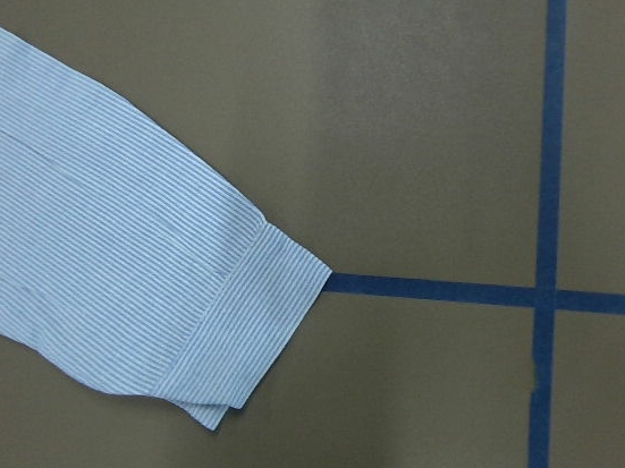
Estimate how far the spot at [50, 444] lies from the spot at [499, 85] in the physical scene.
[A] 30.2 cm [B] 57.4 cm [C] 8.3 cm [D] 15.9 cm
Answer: A
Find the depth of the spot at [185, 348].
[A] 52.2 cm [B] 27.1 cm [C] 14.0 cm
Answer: B
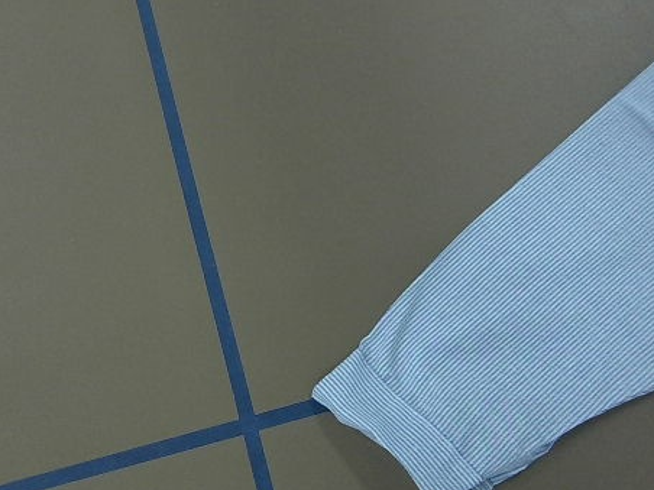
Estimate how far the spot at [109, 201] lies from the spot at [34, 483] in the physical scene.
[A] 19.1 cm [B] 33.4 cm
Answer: A
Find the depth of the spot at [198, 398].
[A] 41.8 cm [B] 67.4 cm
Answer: A
